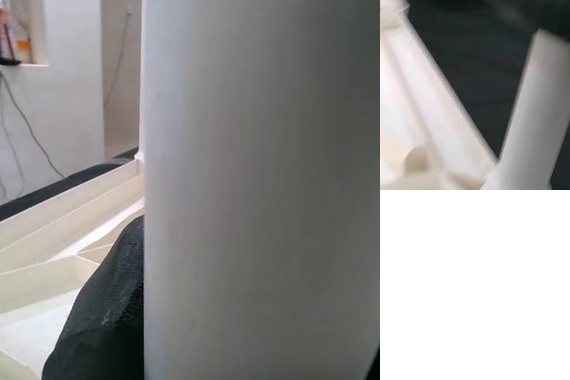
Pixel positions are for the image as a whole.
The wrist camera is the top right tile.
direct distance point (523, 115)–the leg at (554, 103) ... 1.0 inches
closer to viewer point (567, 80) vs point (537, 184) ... Point (567, 80)
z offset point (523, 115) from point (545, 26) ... 2.0 inches
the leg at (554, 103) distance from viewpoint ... 9.3 inches
